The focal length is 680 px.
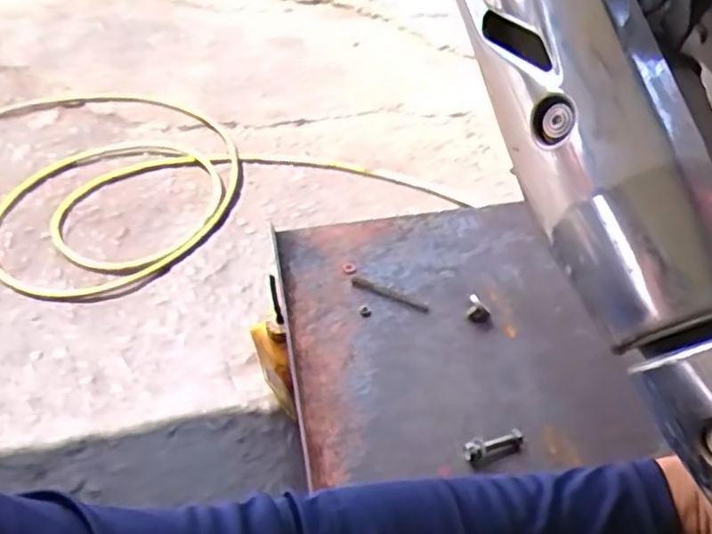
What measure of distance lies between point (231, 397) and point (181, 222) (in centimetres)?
47.2

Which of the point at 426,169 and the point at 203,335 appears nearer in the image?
the point at 203,335

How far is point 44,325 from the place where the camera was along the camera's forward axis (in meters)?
1.207

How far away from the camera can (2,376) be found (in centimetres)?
108.2

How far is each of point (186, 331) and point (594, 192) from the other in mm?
1008

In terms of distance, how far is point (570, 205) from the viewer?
11.77 inches

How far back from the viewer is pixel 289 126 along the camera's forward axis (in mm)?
1636

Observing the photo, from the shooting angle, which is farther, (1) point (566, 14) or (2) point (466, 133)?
(2) point (466, 133)

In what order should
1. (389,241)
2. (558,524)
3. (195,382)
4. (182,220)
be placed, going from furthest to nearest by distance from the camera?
(182,220)
(195,382)
(389,241)
(558,524)

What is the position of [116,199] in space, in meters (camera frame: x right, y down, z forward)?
(-0.500, -0.140, 1.421)

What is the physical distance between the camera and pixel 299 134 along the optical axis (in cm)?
162.8

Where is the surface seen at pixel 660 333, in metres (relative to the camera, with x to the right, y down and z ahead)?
(0.122, 0.026, 0.272)

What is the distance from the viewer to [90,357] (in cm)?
116.1

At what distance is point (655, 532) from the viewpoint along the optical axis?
377 mm

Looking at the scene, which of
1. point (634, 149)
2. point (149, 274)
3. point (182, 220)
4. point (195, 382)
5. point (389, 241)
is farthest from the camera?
point (182, 220)

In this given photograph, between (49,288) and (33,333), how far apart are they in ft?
0.332

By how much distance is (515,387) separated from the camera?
59.9cm

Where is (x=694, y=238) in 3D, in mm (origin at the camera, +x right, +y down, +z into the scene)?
(136, -11, 274)

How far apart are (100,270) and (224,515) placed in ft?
3.359

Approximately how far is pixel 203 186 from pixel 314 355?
36.21 inches

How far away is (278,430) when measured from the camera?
1.049 meters

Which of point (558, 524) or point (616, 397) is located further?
point (616, 397)

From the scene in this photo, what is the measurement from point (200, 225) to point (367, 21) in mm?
1040
